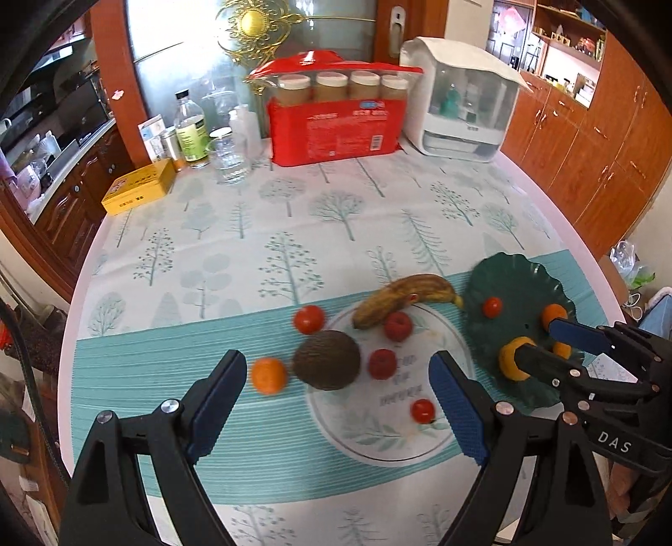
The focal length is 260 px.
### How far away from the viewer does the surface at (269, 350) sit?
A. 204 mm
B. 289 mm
B. 289 mm

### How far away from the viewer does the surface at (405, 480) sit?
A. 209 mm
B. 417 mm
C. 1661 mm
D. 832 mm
A. 209 mm

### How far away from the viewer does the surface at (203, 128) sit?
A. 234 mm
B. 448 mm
B. 448 mm

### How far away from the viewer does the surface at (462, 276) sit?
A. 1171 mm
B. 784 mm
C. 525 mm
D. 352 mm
D. 352 mm

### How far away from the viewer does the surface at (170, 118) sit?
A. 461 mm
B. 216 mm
A. 461 mm

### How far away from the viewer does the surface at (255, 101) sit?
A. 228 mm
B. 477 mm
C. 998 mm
B. 477 mm

